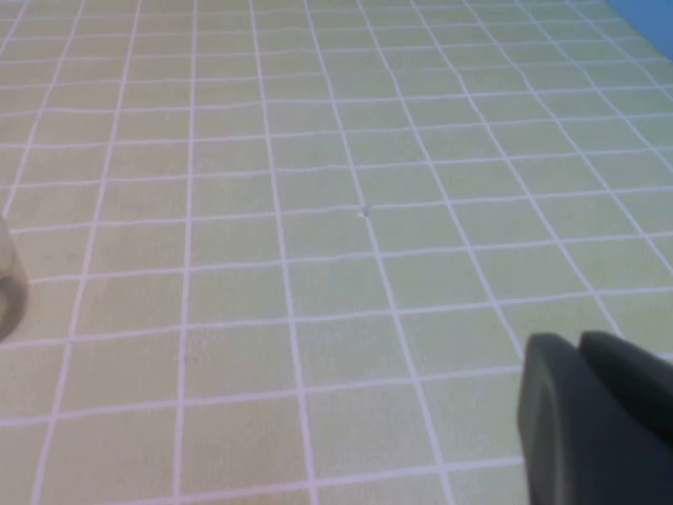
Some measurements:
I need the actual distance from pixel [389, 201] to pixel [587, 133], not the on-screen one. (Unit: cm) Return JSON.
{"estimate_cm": 16.4}
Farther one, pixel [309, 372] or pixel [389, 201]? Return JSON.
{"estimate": "pixel [389, 201]"}
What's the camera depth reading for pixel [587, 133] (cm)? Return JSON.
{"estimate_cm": 44.0}
